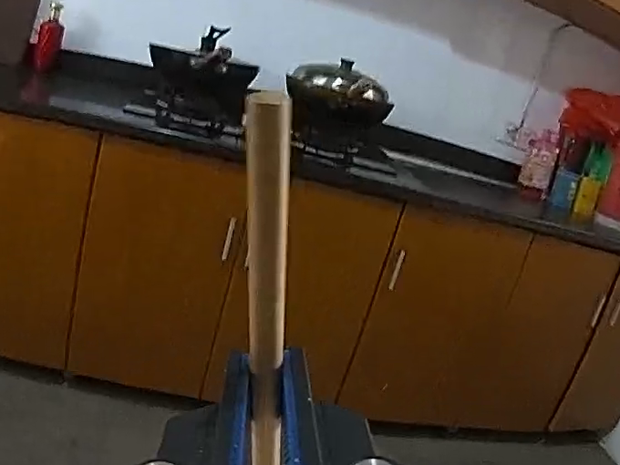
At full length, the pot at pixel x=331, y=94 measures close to 0.9 feet.
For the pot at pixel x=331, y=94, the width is 0.6 feet.
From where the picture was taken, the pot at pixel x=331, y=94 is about 4.9 feet away.
